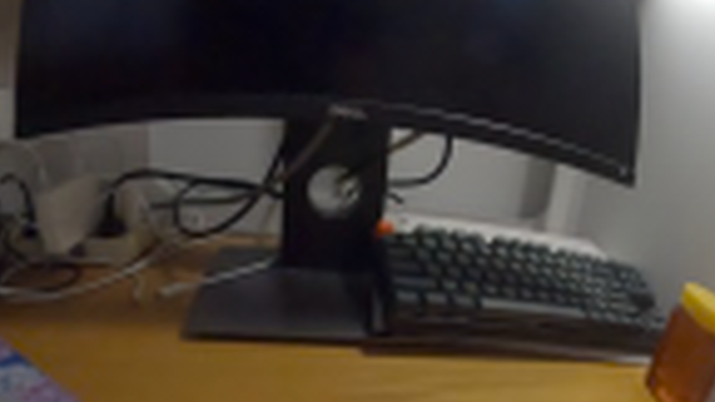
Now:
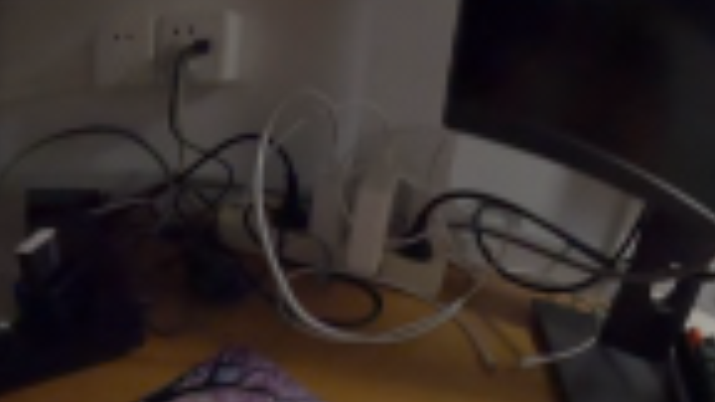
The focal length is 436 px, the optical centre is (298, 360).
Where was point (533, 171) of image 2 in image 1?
[233, 142]
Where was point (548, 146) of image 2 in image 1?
[74, 118]
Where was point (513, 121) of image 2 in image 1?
[50, 114]
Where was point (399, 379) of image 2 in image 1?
[56, 317]
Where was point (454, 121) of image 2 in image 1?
[20, 132]
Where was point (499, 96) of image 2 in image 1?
[39, 104]
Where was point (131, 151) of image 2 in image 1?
out of view
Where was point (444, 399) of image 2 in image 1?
[81, 324]
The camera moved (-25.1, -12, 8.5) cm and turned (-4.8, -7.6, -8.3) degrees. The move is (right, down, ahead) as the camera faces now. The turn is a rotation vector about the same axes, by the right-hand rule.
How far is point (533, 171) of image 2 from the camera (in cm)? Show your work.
Same point in image 1: (233, 142)
Lens distortion: too large to triangulate
Depth ≈ 42.3 cm
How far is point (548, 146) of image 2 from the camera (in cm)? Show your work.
Same point in image 1: (74, 118)
Lens distortion: too large to triangulate
Depth ≈ 19.0 cm
